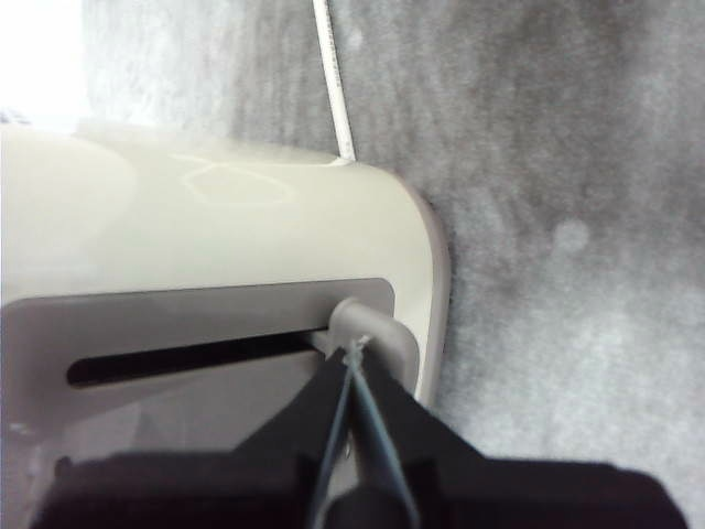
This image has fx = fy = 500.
spatial distance the spot at pixel column 350, row 271 to the button at column 375, row 336 - 2.3 cm
depth to the button at column 375, row 336 - 13.3 cm
depth at the spot at pixel column 642, row 322 - 13.5 cm
depth of the spot at pixel column 545, row 133 - 15.2 cm
distance camera to the spot at pixel column 653, row 310 - 13.3 cm
Euclidean distance the spot at pixel column 101, row 226 to the spot at pixel column 425, row 35 - 13.3 cm
the spot at pixel column 350, row 271 vs the spot at pixel column 101, row 226 depth delta - 3.6 cm
